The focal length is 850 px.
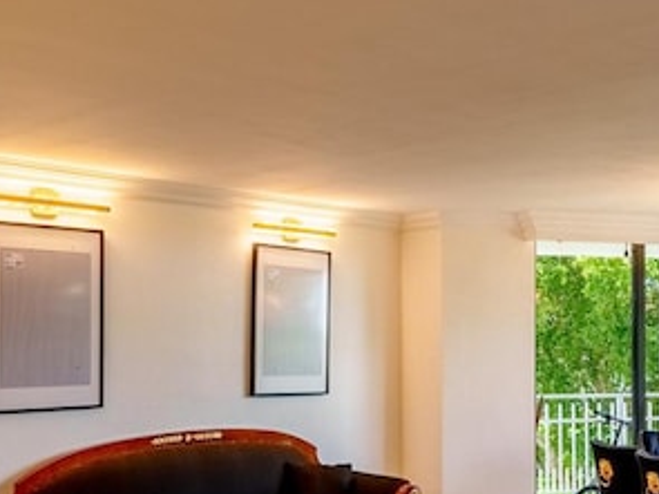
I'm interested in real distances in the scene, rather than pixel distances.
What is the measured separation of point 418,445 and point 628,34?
13.0 ft

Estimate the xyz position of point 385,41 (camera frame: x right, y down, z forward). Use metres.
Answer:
(0.16, -0.59, 2.52)

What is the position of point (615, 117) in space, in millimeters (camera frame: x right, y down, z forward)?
(1112, -498, 3308)

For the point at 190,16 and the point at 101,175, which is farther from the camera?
the point at 101,175

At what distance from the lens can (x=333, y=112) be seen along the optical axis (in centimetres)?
334

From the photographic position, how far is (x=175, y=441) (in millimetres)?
4767

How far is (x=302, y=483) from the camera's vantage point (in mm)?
4940

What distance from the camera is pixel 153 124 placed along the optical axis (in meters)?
3.58

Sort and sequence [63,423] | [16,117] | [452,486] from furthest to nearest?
[452,486]
[63,423]
[16,117]

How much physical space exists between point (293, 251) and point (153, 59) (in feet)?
9.32

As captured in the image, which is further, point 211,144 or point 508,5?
point 211,144

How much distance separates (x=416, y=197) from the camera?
530 cm

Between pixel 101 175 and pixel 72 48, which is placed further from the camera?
pixel 101 175

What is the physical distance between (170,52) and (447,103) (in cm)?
105

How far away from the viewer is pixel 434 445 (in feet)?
18.7

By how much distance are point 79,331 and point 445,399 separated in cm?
247

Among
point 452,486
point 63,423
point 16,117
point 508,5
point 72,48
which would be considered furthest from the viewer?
point 452,486

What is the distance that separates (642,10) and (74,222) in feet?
10.6

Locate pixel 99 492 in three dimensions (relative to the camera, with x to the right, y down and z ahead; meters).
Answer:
(-1.15, 1.24, 4.26)

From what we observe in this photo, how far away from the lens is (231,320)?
5.19 metres

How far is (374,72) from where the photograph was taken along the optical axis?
2.82 m

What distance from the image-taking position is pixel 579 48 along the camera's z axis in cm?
253

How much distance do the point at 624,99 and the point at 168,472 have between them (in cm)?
300
